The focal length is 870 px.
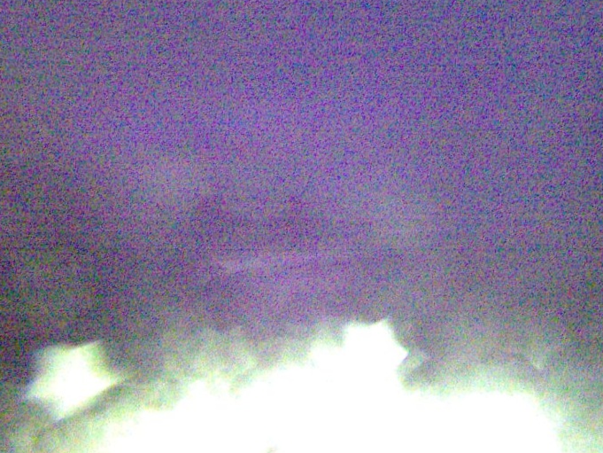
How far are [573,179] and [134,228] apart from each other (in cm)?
942

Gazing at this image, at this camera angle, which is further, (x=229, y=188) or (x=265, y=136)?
(x=265, y=136)

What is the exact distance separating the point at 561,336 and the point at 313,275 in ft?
16.0

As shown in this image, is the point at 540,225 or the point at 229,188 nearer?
the point at 229,188

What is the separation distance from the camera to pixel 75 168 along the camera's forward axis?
10055mm

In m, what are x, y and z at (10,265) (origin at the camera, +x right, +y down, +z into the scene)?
(-2.99, 0.40, 9.07)

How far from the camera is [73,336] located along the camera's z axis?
359 inches

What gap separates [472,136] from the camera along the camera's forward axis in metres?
11.2

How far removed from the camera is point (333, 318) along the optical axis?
11.1m

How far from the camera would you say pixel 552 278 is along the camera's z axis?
12.2 meters

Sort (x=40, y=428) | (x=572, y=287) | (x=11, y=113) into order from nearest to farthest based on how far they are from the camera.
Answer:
1. (x=40, y=428)
2. (x=11, y=113)
3. (x=572, y=287)

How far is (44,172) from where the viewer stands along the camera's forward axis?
9.54 m

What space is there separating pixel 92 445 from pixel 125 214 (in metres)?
2.37

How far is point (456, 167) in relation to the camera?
11645 millimetres

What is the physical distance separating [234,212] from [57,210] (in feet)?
6.85

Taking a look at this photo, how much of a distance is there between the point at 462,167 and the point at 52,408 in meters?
5.94

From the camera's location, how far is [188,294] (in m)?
10.4

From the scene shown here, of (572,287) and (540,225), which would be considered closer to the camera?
(540,225)

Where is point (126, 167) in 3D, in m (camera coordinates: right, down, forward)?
(-1.89, -0.59, 9.63)

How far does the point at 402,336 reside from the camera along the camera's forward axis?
1137 cm

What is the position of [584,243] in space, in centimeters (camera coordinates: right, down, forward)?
(514, 30, 1575)

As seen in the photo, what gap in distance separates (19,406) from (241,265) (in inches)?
113

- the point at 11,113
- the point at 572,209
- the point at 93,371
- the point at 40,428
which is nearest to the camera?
the point at 40,428
